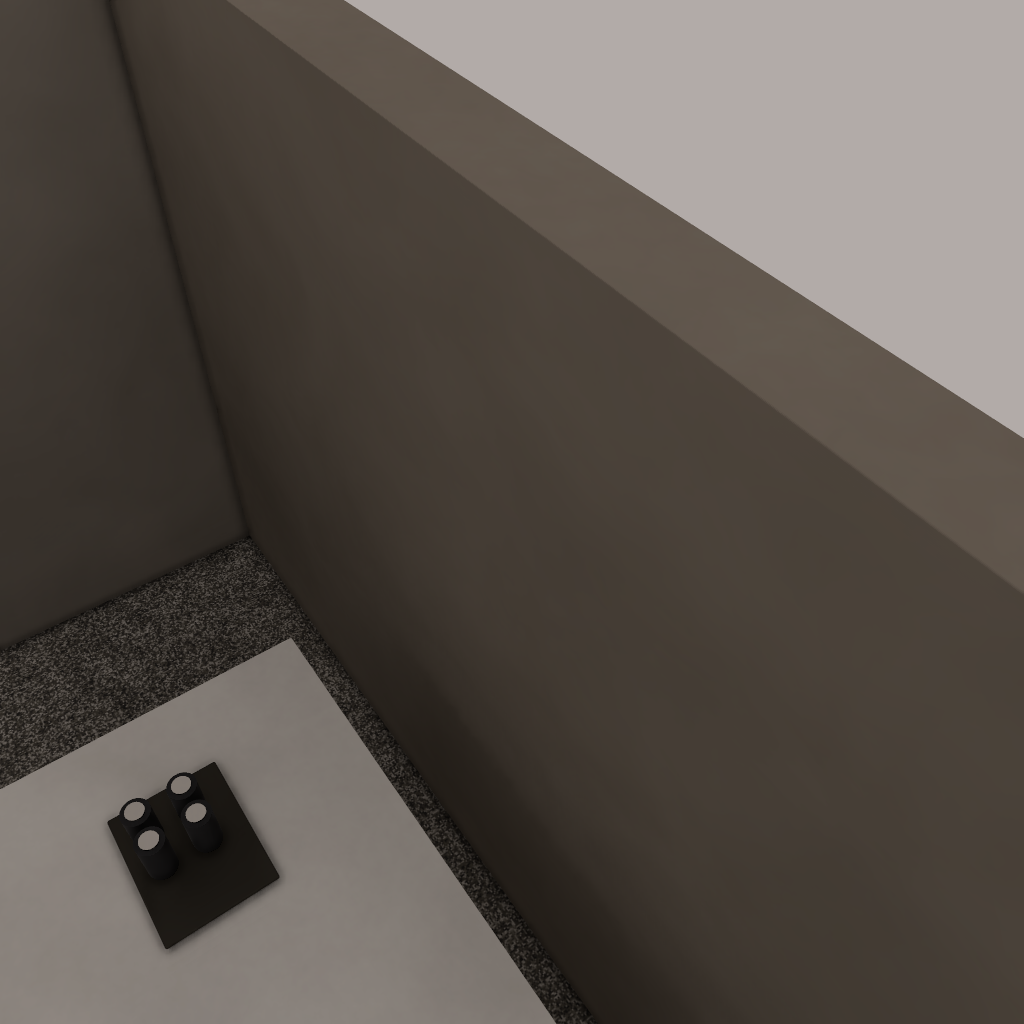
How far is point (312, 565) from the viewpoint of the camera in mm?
2527

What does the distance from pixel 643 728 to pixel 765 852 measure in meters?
0.224

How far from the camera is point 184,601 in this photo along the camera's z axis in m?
2.891

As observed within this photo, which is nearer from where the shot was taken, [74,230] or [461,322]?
[461,322]

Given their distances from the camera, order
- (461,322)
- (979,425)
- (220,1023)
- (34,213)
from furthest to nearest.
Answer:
(34,213)
(220,1023)
(461,322)
(979,425)

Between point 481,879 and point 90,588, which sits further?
point 90,588

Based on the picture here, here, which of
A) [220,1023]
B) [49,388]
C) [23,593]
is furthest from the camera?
[23,593]

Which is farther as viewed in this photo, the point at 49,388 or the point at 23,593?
the point at 23,593

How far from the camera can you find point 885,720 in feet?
2.890

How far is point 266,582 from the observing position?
2950mm

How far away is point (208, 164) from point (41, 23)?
43.9 centimetres

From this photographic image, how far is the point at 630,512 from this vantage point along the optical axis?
109.4 centimetres

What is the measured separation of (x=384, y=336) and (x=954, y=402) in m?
0.878

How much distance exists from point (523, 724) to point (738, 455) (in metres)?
0.933

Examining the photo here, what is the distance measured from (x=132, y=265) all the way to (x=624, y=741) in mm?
1665

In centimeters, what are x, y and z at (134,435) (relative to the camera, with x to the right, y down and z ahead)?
(-101.9, -20.6, 256.9)

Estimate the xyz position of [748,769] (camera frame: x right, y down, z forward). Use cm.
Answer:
(27.9, 30.3, 112.1)

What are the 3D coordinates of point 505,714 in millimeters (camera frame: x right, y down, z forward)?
(-12, 373, 1755)

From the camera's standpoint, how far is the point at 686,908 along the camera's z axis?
144.7 cm

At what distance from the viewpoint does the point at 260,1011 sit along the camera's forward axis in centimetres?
145.6

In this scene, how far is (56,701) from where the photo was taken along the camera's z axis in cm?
264.6

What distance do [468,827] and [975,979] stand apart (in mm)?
1549

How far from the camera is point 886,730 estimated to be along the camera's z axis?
88.6cm
